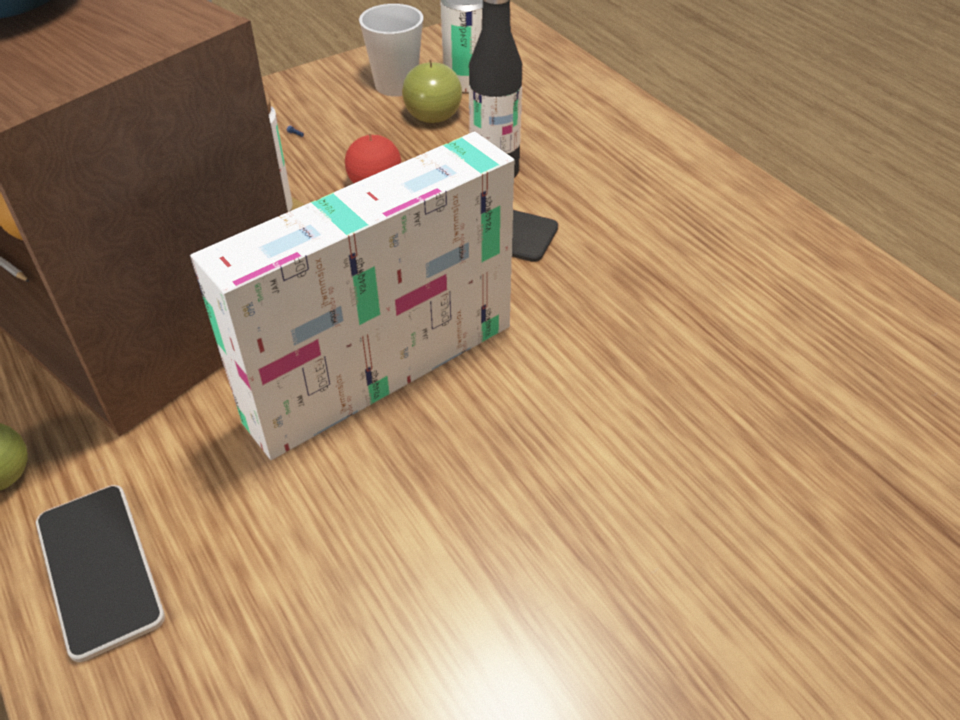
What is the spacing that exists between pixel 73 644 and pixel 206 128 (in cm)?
40.9

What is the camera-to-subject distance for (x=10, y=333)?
895 millimetres

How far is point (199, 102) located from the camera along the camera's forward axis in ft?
2.325

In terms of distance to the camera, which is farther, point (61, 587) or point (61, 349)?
point (61, 349)

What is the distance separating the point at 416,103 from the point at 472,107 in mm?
133

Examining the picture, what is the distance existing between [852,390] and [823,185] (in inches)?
55.51

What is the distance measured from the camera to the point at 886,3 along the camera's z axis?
2.758 metres

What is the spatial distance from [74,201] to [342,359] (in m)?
0.243

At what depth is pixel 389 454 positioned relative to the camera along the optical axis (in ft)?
2.640

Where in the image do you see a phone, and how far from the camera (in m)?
(98,573), 0.714 m

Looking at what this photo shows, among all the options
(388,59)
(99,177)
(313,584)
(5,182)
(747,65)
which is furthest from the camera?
(747,65)

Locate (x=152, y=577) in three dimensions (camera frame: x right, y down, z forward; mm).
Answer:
(-260, 172, 718)

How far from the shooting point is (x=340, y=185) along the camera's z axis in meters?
1.083

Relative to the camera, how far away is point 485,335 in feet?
2.941

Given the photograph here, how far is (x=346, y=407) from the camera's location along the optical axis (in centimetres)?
82.4

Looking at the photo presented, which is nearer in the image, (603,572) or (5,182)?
(5,182)

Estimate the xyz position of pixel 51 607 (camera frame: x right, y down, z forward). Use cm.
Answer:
(-33.3, 19.2, 70.3)

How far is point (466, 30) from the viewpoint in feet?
3.798
